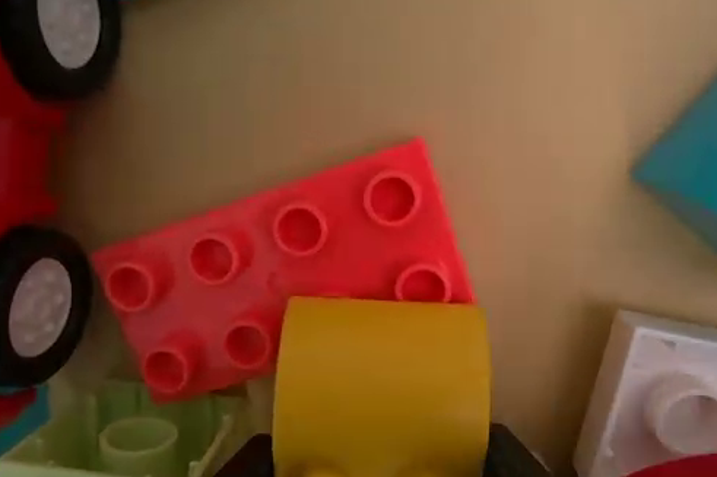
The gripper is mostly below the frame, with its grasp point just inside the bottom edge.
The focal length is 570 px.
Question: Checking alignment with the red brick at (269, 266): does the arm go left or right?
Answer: left

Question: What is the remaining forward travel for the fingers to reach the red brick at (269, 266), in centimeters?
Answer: 1.8 centimeters

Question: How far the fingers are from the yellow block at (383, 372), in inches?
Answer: 0.8 inches

